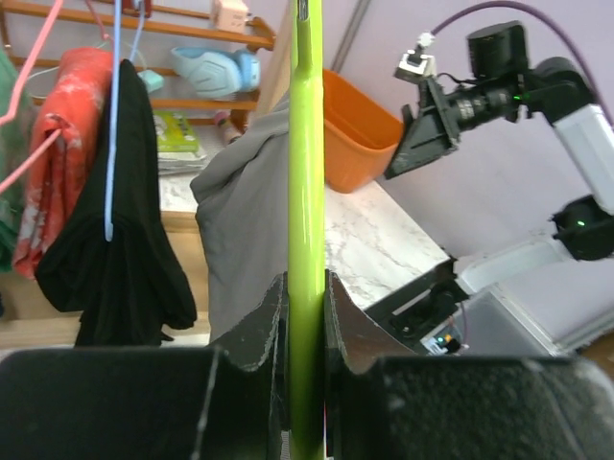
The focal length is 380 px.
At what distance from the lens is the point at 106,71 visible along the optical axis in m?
0.45

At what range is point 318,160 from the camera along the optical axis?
0.13m

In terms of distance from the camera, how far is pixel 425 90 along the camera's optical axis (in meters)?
0.48

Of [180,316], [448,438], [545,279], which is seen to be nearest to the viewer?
[448,438]

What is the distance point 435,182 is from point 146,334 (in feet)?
2.91

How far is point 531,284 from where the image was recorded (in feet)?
3.15

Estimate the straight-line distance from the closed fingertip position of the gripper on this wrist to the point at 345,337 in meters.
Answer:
0.07

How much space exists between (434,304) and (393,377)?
2.595ft

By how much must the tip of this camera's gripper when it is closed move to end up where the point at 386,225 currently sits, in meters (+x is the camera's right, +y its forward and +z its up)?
(0.202, 0.877, 0.034)

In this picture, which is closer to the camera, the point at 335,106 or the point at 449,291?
the point at 449,291

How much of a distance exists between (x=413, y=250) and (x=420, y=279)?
93mm

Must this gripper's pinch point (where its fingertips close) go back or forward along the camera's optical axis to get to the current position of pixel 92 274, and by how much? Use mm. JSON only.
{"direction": "forward", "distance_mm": 202}

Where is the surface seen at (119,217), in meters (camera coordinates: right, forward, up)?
(-0.156, 0.303, 0.012)

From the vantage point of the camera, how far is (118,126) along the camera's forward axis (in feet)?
1.21

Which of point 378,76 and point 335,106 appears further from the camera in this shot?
point 335,106

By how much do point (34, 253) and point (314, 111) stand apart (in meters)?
0.43

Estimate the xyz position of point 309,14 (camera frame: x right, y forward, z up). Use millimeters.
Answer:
(-1, 129, 75)

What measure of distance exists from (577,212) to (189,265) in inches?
26.25

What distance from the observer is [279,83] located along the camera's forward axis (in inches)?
16.67

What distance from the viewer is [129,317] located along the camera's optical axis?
0.42 m

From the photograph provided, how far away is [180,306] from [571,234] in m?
0.59

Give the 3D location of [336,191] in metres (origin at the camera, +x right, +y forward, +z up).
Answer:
(0.066, 1.045, 0.112)

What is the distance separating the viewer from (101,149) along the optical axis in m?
0.35

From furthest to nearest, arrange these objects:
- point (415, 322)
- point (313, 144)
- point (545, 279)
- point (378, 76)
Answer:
1. point (378, 76)
2. point (545, 279)
3. point (415, 322)
4. point (313, 144)

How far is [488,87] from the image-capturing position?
0.51 meters

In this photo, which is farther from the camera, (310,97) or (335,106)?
(335,106)

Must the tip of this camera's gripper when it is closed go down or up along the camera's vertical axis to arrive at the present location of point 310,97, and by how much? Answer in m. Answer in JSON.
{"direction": "up", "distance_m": 0.065}
